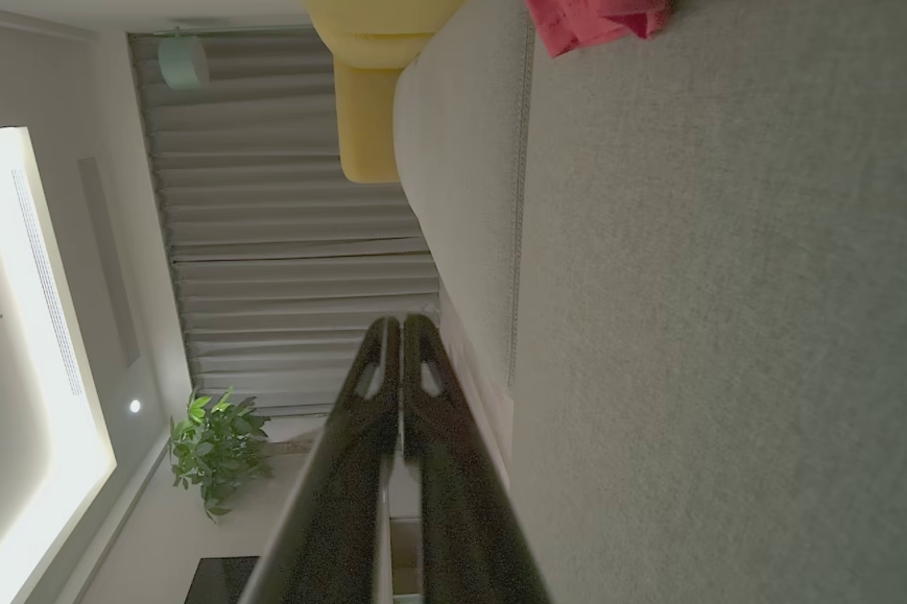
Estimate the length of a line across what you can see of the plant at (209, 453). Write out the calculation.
Real size: about 70.9 cm
Edges: (175, 483), (256, 414)
Size in pixels = sqrt((256 - 175)^2 + (483 - 414)^2) = 106 px
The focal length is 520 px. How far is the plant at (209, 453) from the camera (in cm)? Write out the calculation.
Depth = focal length * real size / size in pixels = 520 * 70.9 / 106 = 347.8 cm
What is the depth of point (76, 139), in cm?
322.2
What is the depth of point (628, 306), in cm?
22.1
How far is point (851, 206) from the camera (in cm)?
12.0
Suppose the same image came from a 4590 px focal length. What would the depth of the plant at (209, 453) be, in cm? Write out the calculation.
Depth = focal length * real size / size in pixels = 4590 * 70.9 / 106 = 3070.1 cm
